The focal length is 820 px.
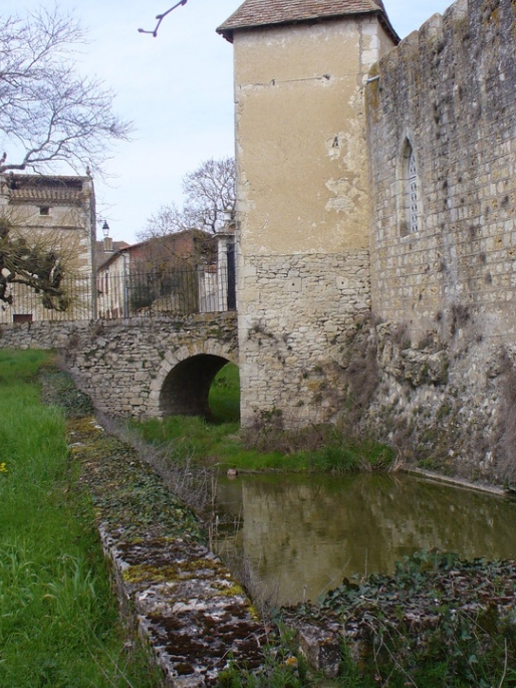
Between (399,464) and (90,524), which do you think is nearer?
(90,524)

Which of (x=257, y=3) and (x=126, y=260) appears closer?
(x=257, y=3)

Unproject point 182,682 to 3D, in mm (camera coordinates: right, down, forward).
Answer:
(-267, 1195, 2930)

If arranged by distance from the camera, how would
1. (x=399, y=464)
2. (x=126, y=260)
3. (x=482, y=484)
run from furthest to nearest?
(x=126, y=260)
(x=399, y=464)
(x=482, y=484)

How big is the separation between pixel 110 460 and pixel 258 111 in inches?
374

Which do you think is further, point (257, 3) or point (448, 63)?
point (257, 3)

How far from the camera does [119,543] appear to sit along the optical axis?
4.73m

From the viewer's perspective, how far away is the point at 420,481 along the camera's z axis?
11026mm

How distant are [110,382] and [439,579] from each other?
590 inches

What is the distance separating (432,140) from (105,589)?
933 centimetres

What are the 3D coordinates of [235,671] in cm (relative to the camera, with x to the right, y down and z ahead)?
(-8, 118, 297)

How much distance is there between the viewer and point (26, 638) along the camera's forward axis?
3882 mm

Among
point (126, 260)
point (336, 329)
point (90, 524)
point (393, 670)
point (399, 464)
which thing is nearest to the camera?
point (393, 670)

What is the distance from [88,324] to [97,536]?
48.0 feet

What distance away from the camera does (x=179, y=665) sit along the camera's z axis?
3.07m

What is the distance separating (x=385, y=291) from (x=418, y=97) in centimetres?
323

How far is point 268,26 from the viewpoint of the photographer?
14.9 metres

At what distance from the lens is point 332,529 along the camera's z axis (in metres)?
9.28

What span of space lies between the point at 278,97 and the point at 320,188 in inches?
73.5

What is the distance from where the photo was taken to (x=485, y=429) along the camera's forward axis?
1034 centimetres

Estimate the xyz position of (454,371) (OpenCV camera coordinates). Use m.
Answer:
(2.76, 0.38, 11.42)

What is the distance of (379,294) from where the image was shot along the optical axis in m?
14.1

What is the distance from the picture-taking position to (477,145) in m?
10.8
